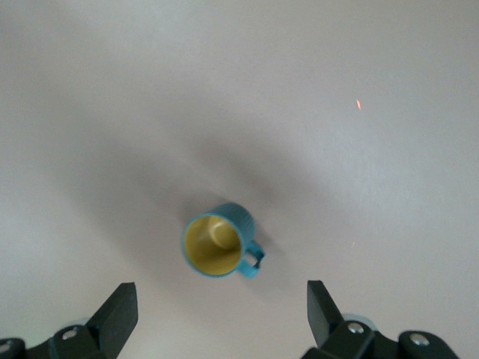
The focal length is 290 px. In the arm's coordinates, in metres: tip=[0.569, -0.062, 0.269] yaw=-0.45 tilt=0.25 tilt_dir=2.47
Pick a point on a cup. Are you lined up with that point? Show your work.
Cup: at (218, 244)
Where the gripper would land: (276, 209)
Error right in the image ≈ -0.081 m
Error up in the image ≈ -0.050 m
Image right, in the arm's axes = (cos(yaw), sin(yaw)) = (cos(-0.45), sin(-0.45)) = (0.900, -0.435)
Image up, in the arm's axes = (-sin(yaw), cos(yaw)) = (0.435, 0.900)
Move = error right × image right + error up × image up = -0.081 × (0.900, -0.435) + (-0.050) × (0.435, 0.900) = (-0.095, -0.010) m
Target = tip + move = (0.569, -0.062) + (-0.095, -0.010) = (0.474, -0.072) m
Distance to move = √((-0.095)² + (-0.010)²) = 0.096 m
Lined up (within 0.02 m)? 0.096 ≥ 0.02, so no
